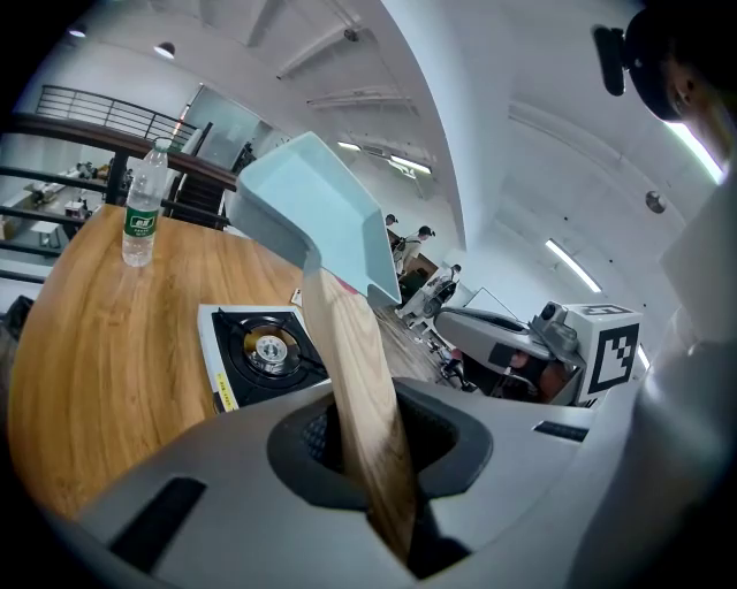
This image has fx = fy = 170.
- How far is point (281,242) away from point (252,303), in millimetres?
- about 485 mm
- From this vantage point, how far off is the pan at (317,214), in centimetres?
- about 18.0 cm
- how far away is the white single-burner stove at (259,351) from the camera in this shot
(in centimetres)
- about 30.2 cm
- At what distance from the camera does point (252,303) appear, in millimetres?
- about 484 mm
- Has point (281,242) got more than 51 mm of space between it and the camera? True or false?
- true
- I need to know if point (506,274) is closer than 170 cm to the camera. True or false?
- false
